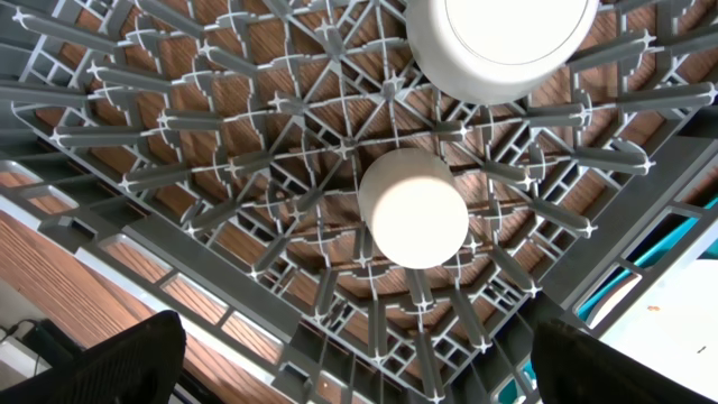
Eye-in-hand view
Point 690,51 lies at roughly 10.3 in from the camera.
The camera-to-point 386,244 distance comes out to 8.5 in.
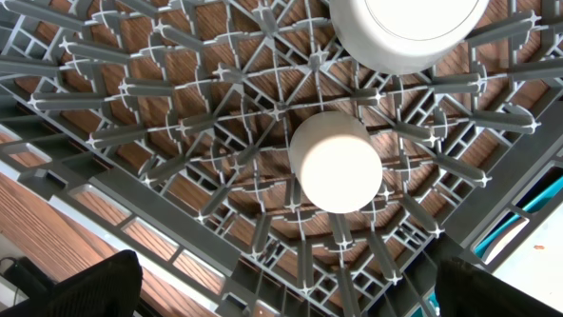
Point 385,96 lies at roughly 11.9 in from the camera.
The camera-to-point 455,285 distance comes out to 3.3 in.
